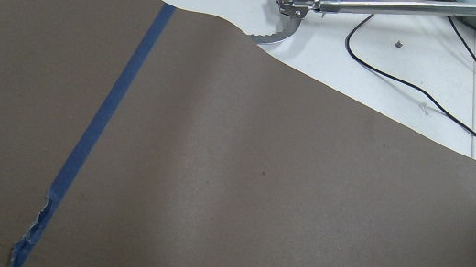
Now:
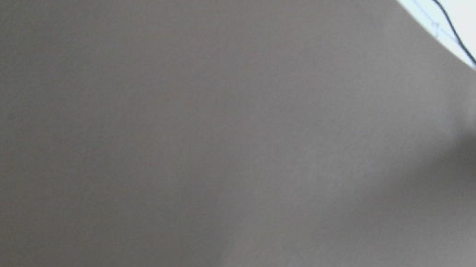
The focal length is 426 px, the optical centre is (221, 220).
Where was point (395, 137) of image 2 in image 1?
[463, 212]
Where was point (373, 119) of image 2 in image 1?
[442, 202]
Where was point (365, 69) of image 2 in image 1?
[422, 163]
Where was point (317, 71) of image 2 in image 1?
[389, 178]
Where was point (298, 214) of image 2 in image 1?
out of view
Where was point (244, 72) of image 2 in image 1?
[341, 198]
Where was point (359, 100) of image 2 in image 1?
[427, 190]
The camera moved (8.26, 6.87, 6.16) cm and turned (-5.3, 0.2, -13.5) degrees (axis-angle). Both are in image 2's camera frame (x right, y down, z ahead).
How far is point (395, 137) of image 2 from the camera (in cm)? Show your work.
Same point in image 1: (463, 212)
Lens distortion: small
Corrected for the turn = (463, 212) rotated by (5.3, -0.2, 13.5) degrees = (461, 229)
Disparity in y = 229 − 137 = 92 px
Pixels from centre = 229 − 220 = 9 px
Depth = (focal length × move down − pixels from centre × move ahead) / disparity = (426 × 6.87 − 9 × 6.16) / 92 = (2926.62 − 55.44) / 92 = 2871.18 / 92 = 31.2 cm
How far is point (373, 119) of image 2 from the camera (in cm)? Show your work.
Same point in image 1: (442, 202)
Lens distortion: small
Corrected for the turn = (442, 202) rotated by (5.3, -0.2, 13.5) degrees = (443, 215)
Disparity in y = 215 − 119 = 96 px
Pixels from centre = 215 − 220 = -5 px
Depth = (focal length × move down − pixels from centre × move ahead) / disparity = (426 × 6.87 − (-5) × 6.16) / 96 = (2926.62 − (-30.8)) / 96 = 2957.42 / 96 = 30.8 cm
